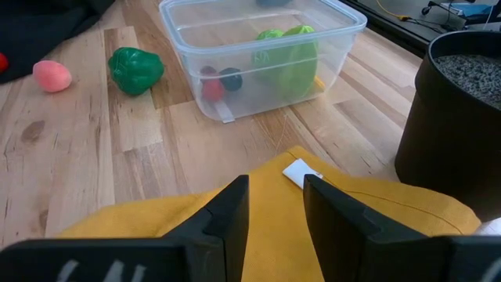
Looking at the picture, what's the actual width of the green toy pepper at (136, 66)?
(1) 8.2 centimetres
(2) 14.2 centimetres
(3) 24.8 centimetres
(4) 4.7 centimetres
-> 4
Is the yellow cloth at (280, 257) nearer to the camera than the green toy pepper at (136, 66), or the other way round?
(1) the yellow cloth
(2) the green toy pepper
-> 1
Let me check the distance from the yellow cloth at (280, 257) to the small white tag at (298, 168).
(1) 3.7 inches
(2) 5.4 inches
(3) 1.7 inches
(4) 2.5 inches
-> 4
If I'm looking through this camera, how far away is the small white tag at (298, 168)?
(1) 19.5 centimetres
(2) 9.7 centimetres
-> 1
